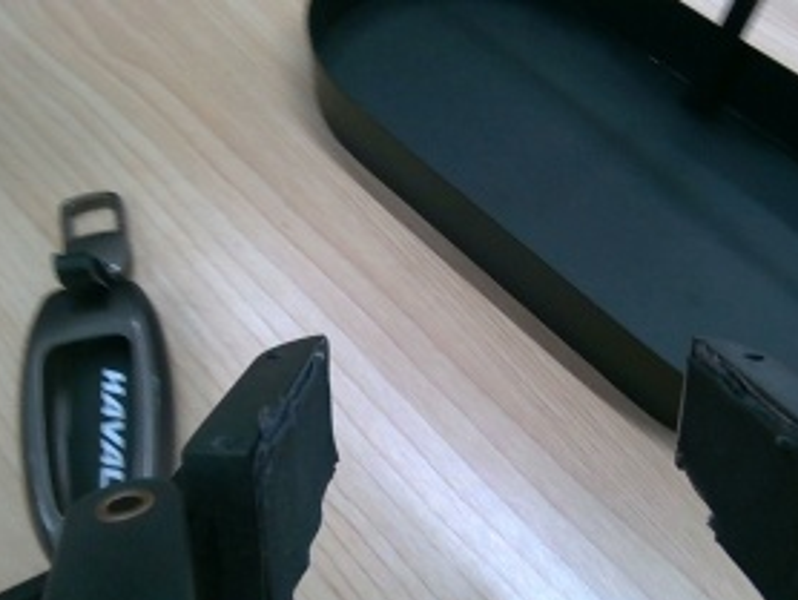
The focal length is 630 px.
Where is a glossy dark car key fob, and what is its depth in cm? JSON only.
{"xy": [96, 377], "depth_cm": 18.6}
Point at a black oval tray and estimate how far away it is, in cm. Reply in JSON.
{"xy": [676, 196], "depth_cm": 26.0}
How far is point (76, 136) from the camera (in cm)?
24.6
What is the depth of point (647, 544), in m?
0.192
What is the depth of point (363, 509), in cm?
18.8
